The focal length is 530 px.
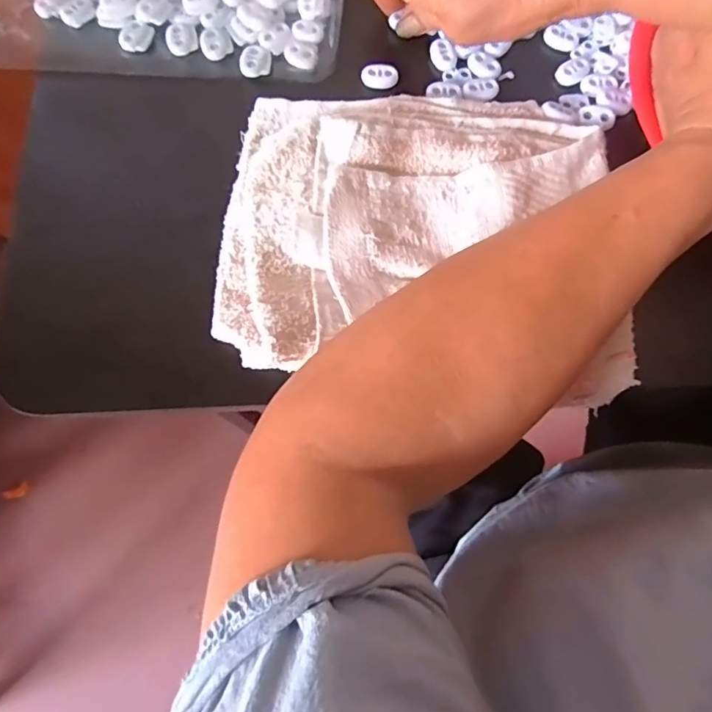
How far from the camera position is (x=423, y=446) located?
0.206 metres

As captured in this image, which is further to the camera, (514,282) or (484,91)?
(484,91)

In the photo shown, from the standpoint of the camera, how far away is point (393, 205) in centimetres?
28.5

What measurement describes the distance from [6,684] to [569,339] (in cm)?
118.7

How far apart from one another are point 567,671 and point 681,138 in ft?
0.739

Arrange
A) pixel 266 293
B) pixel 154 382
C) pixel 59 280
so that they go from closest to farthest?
1. pixel 266 293
2. pixel 59 280
3. pixel 154 382

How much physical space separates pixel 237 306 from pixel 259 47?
0.174 m

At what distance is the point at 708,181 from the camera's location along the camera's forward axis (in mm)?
223

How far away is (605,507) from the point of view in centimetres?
29.0

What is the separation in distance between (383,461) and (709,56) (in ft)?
0.774

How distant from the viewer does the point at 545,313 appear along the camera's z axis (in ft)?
0.686

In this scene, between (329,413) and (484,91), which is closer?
(329,413)

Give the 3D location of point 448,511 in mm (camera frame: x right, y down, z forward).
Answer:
(75, 124, 432)

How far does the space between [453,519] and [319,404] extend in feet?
0.874

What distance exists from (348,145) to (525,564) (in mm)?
240

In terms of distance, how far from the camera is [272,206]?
28.4 cm

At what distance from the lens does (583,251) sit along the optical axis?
21.6 cm

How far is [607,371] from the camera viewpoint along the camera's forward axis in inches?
10.26

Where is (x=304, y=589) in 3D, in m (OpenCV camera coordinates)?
(-0.016, 0.072, 0.170)

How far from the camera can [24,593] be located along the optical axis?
1032mm

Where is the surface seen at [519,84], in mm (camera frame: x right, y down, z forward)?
(104, -174, 329)

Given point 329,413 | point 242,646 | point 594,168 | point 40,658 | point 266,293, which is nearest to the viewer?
point 242,646

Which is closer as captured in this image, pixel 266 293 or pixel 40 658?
pixel 266 293
